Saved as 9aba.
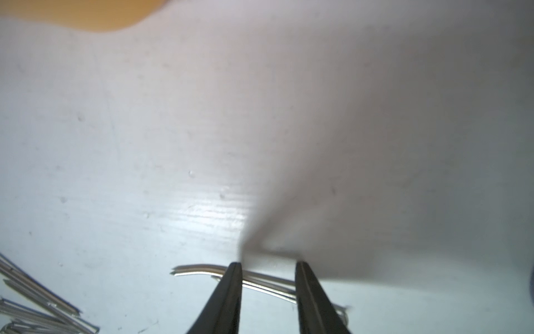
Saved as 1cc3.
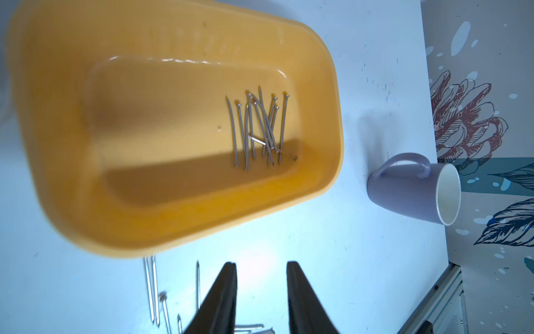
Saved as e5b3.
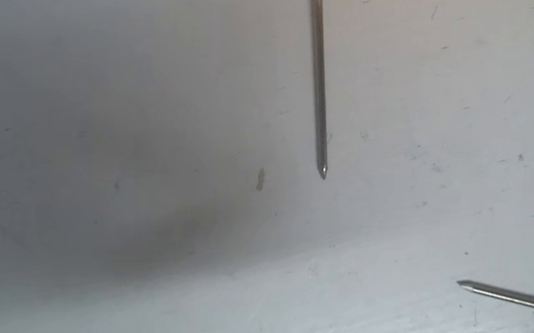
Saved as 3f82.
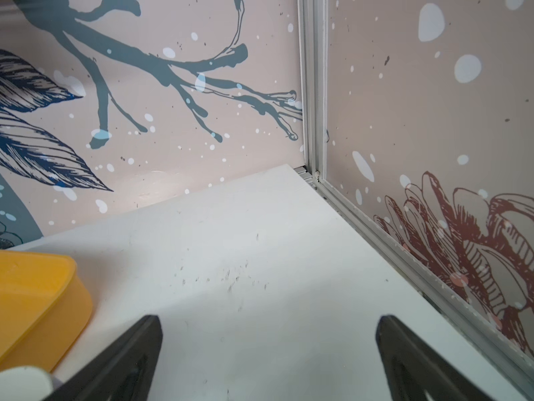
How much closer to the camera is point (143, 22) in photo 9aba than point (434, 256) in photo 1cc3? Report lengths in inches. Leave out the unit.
15.5

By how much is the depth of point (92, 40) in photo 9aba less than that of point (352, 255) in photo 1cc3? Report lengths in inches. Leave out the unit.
9.5

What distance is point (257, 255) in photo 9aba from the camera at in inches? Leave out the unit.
3.9

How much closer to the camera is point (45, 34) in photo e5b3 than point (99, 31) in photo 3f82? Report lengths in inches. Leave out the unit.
7.7

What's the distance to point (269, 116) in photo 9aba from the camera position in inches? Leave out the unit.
3.1

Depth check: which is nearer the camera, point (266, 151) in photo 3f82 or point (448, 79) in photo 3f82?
point (448, 79) in photo 3f82

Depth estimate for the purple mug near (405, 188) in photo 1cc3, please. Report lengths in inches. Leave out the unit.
10.9

